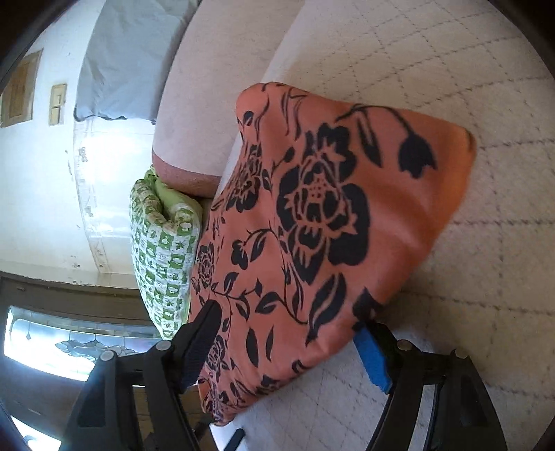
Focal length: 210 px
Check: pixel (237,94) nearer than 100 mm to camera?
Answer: no
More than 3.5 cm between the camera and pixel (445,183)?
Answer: yes
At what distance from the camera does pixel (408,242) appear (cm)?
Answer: It's roughly 7.9 cm from the lens.
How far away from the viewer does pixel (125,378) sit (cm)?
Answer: Pixel (125,378) sits about 5.4 cm away.
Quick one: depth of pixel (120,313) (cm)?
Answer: Maybe 91.6 cm.
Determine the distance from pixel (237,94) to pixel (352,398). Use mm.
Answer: I'd say 493 mm.
